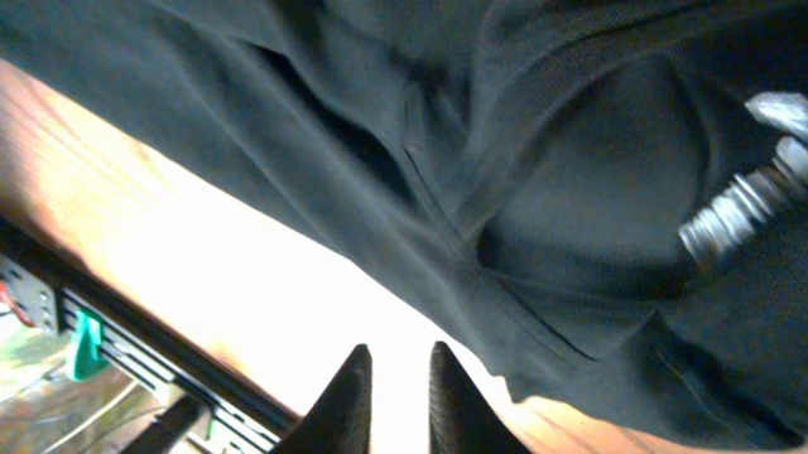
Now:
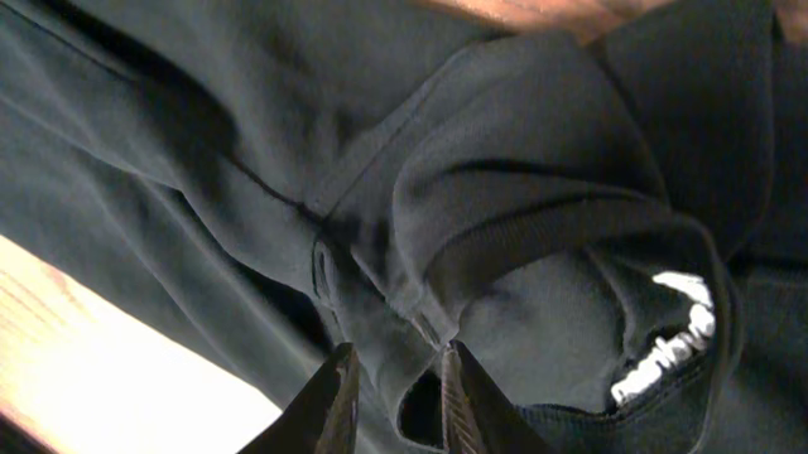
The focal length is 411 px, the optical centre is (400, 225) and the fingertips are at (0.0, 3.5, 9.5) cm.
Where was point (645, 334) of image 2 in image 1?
[727, 170]
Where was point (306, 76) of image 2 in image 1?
out of view
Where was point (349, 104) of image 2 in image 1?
out of view
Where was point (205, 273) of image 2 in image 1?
[288, 134]
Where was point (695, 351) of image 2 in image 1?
[784, 189]
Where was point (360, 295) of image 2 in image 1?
[447, 134]
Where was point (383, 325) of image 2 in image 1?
[465, 166]
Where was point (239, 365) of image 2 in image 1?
[318, 223]
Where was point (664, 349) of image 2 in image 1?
[745, 186]
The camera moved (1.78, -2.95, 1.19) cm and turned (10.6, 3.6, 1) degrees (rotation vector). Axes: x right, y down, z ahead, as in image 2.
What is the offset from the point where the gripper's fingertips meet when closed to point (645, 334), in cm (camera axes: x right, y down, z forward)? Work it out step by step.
In image 1: (727, 170)
Lens distortion: small
Without the rotation = (727, 170) rotated by (-10.6, -3.6, -1) degrees = (684, 242)
Shift in y = 242 - 334 = -92 px
Pixels from centre = 242 - 225 = 17 px
Depth = (focal length · move down - pixels from centre · move ahead) / shift = (411 · (-2.95) - 17 · 1.19) / (-92) = (-1212.45 - 20.23) / (-92) = -1232.68 / (-92) = 13.4 cm
Right of the camera = (x - centre x) · depth / focal length = (645 - 400) · 13.4 / 411 = 8.0 cm
Down from the camera = (y - centre y) · depth / focal length = (334 - 225) · 13.4 / 411 = 3.6 cm
Offset = (right, down, depth) - fingertips = (8.0, 3.6, 13.4) - (0.0, 3.5, 9.5) = (8.0, 0.1, 3.9) cm
Would the fingertips close on that exact spot? no
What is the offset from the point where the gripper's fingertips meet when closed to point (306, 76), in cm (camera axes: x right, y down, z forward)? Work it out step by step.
In image 1: out of view, so can't triangulate
Estimated depth ≈ 15.3 cm
Right of the camera = (x - centre x) · depth / focal length = (306 - 400) · 15.3 / 411 = -3.5 cm
Down from the camera = (y - centre y) · depth / focal length = (76 - 225) · 15.3 / 411 = -5.5 cm
Offset = (right, down, depth) - fingertips = (-3.5, -5.5, 15.3) - (0.0, 3.5, 9.5) = (-3.5, -9.0, 5.8) cm
Would the fingertips close on that exact spot? no
